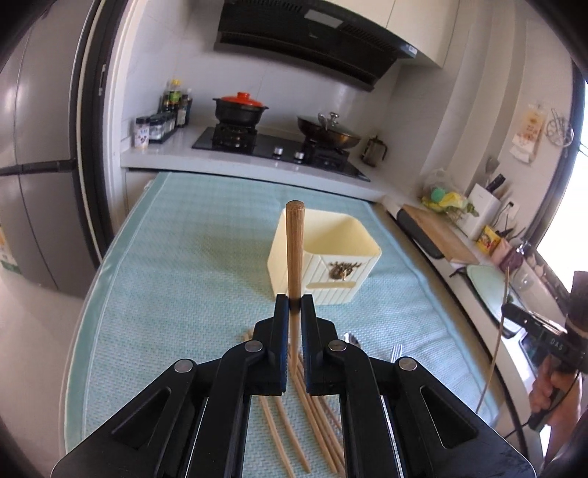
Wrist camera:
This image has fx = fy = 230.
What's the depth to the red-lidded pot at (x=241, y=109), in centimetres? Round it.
About 77 centimetres.
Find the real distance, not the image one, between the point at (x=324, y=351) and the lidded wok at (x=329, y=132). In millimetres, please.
Somewhere around 933 millimetres.
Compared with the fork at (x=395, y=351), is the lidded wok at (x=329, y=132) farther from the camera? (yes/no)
Yes
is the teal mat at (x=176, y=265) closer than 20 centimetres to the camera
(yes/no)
No
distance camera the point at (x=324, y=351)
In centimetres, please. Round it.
Approximately 7 centimetres.
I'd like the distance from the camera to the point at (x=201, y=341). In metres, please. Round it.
Looks like 0.29 metres.
